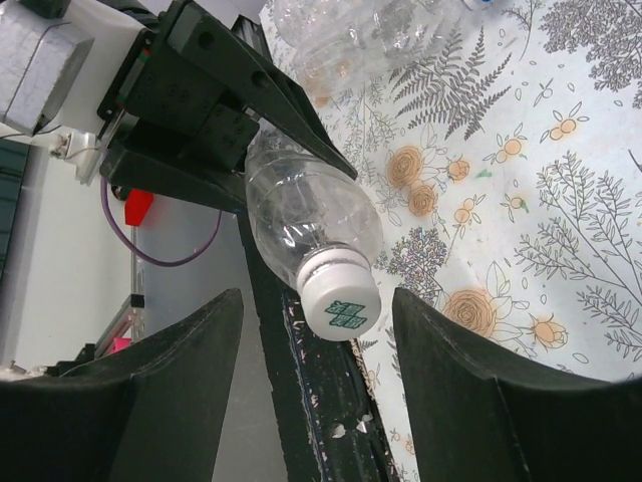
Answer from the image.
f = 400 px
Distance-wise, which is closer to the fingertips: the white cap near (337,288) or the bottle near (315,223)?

the white cap

